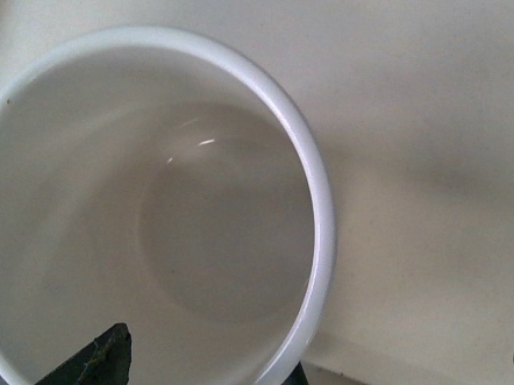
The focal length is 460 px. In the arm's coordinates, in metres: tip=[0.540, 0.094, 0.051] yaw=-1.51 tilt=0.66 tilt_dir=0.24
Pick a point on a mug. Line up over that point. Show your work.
Mug: at (141, 184)
Spot straight below the gripper: (321, 339)
Error right in the image ≈ -0.077 m
Error up in the image ≈ 0.053 m
Image right, in the arm's axes = (cos(yaw), sin(yaw)) = (cos(-1.51), sin(-1.51)) = (0.061, -0.998)
Image up, in the arm's axes = (-sin(yaw), cos(yaw)) = (0.998, 0.061)
Move = error right × image right + error up × image up = -0.077 × (0.061, -0.998) + 0.053 × (0.998, 0.061) = (0.048, 0.080) m
Goal = tip + move = (0.540, 0.094) + (0.048, 0.080) = (0.588, 0.174) m
Distance to move = √(0.048² + 0.080²) = 0.093 m
Already lined up (within 0.02 m)? 0.093 ≥ 0.02, so no
